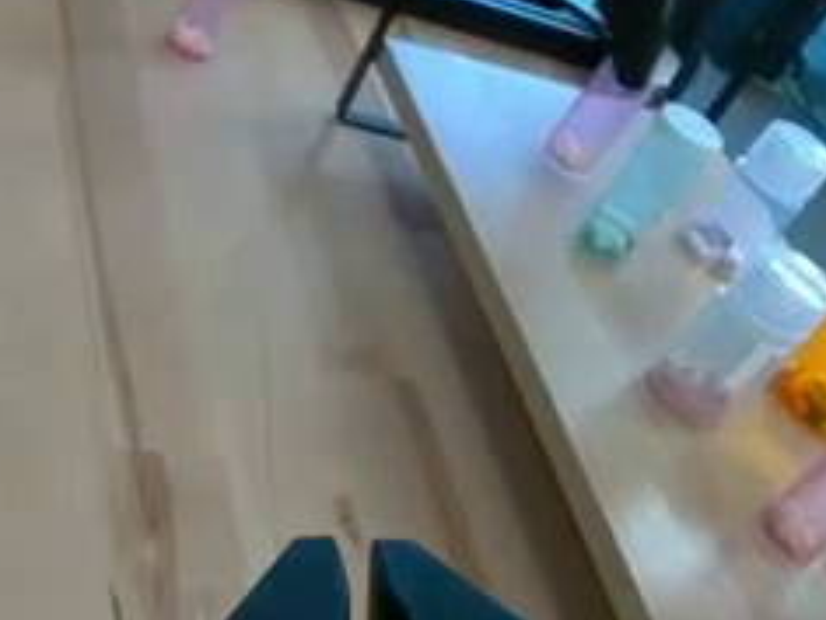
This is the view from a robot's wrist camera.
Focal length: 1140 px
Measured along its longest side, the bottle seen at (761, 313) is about 68 millimeters.
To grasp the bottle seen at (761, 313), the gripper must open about 31 millimeters.
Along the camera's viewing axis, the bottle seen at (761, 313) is 385 millimeters out.
